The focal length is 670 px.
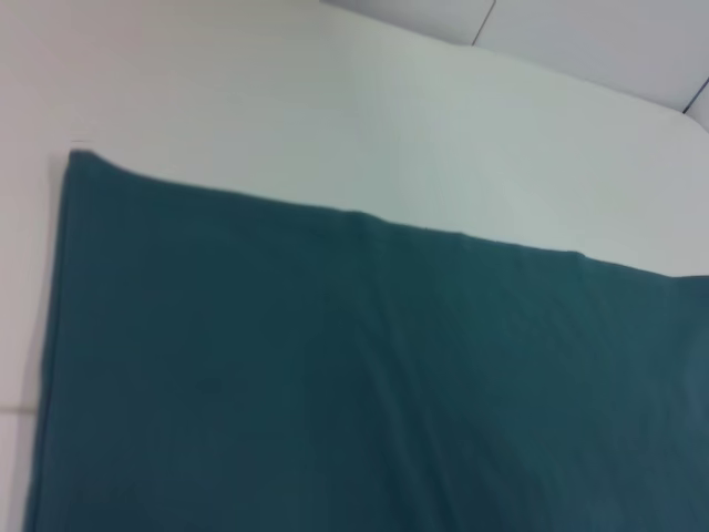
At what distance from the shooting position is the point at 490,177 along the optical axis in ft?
1.93

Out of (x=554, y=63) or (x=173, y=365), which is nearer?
(x=173, y=365)

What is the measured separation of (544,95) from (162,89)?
48.5 cm

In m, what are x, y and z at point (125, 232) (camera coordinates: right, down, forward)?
(-0.118, -0.021, 0.363)

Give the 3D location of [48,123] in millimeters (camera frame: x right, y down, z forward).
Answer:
(-182, -90, 415)

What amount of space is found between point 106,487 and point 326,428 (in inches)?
3.99

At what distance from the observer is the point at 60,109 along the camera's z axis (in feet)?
1.41

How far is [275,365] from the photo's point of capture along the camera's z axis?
0.34 m

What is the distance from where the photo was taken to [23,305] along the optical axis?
31.0 centimetres

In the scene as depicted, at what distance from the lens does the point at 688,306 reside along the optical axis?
21.10 inches

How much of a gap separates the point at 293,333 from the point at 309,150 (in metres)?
0.20

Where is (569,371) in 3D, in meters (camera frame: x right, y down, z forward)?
(0.138, 0.063, 0.420)

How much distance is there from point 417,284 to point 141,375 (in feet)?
0.62

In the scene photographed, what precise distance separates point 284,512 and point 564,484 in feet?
0.50

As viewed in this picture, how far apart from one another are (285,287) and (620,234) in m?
0.35

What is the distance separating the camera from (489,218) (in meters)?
0.53

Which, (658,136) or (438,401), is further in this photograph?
(658,136)

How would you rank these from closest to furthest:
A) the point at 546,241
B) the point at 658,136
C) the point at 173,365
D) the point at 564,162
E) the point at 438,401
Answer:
the point at 173,365 → the point at 438,401 → the point at 546,241 → the point at 564,162 → the point at 658,136

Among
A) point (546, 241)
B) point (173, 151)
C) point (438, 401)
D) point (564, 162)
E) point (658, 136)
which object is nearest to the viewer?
point (438, 401)

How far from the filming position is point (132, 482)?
26.3 centimetres

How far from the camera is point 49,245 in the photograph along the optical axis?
1.125 ft

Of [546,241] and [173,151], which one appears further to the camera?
[546,241]

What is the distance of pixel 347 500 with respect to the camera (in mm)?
294
